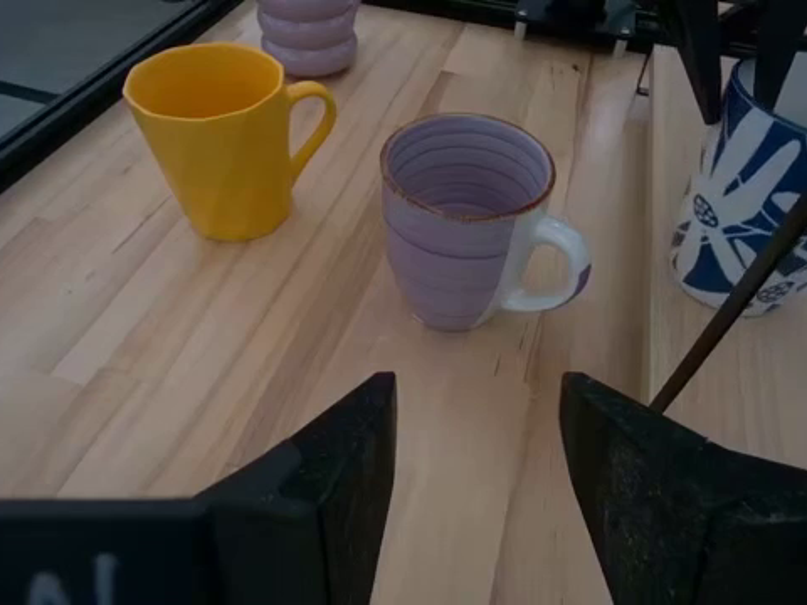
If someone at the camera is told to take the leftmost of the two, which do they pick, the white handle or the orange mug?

The orange mug.

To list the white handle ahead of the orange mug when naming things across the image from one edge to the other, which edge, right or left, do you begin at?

Right.

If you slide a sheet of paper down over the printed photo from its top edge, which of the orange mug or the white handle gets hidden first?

The orange mug.

